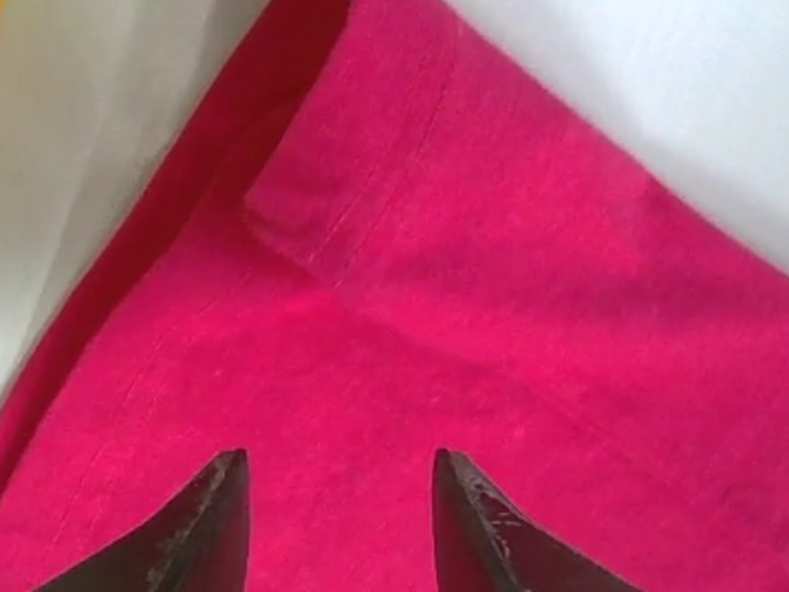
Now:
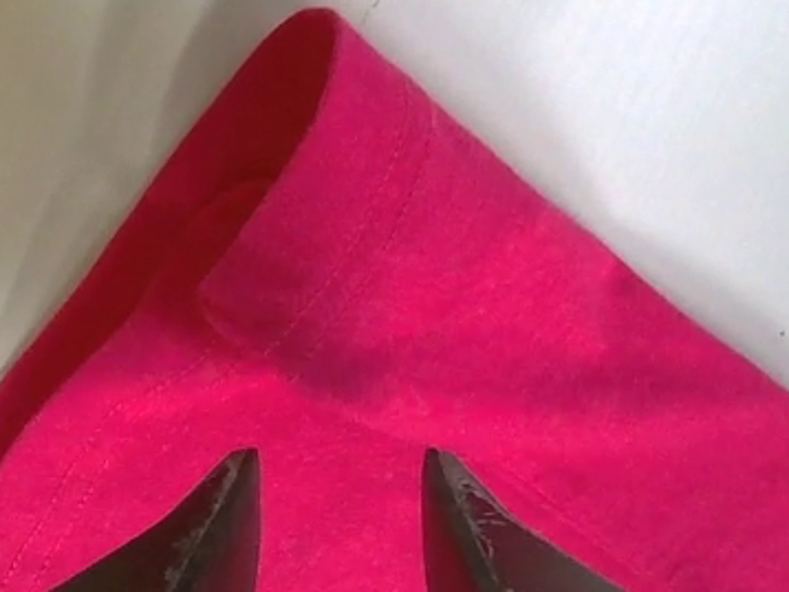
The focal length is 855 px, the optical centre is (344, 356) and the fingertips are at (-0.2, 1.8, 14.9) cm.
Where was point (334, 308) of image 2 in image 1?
[372, 214]
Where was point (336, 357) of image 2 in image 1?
[376, 265]
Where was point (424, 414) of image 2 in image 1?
[466, 326]
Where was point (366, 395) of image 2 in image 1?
[408, 305]
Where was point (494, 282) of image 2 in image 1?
[527, 193]
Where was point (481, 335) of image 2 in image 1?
[517, 246]
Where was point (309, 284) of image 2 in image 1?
[347, 190]
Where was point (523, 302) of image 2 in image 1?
[557, 213]
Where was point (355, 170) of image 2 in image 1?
[386, 78]
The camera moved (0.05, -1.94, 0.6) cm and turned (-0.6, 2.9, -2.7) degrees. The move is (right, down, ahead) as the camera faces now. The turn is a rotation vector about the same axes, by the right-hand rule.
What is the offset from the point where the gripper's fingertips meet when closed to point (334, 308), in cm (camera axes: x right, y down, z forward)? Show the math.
In image 1: (372, 214)
Lens distortion: small
With the camera's turn undone = (372, 214) rotated by (0.6, -2.9, 2.7) degrees = (336, 205)
Disparity in y = 205 - 308 = -103 px
Pixels from centre = 205 - 356 = -151 px
Depth = (focal length * move down - pixels from centre * move ahead) / disparity = (855 * (-1.94) - (-151) * 0.6) / (-103) = (-1658.7 - (-90.6)) / (-103) = -1568.1 / (-103) = 15.2 cm
Right of the camera = (x - centre x) * depth / focal length = (334 - 344) * 15.2 / 855 = -0.2 cm
Down from the camera = (y - centre y) * depth / focal length = (308 - 356) * 15.2 / 855 = -0.9 cm
Offset = (right, down, depth) - fingertips = (-0.2, -0.9, 15.2) - (-0.2, 1.8, 14.9) = (0.0, -2.7, 0.3) cm
Is that point where the fingertips would close? no
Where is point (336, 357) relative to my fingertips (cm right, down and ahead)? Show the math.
In image 1: (376, 265)
Lens distortion: small
With the camera's turn undone = (376, 265) rotated by (0.6, -2.9, 2.7) degrees = (337, 257)
Disparity in y = 257 - 357 = -100 px
Pixels from centre = 257 - 356 = -99 px
Depth = (focal length * move down - pixels from centre * move ahead) / disparity = (855 * (-1.94) - (-99) * 0.6) / (-100) = (-1658.7 - (-59.4)) / (-100) = -1599.3 / (-100) = 16.0 cm
Right of the camera = (x - centre x) * depth / focal length = (336 - 344) * 16.0 / 855 = -0.1 cm
Down from the camera = (y - centre y) * depth / focal length = (357 - 356) * 16.0 / 855 = 0.0 cm
Offset = (right, down, depth) - fingertips = (-0.1, 0.0, 16.0) - (-0.2, 1.8, 14.9) = (0.1, -1.8, 1.1) cm
Is that point where the fingertips would close? no
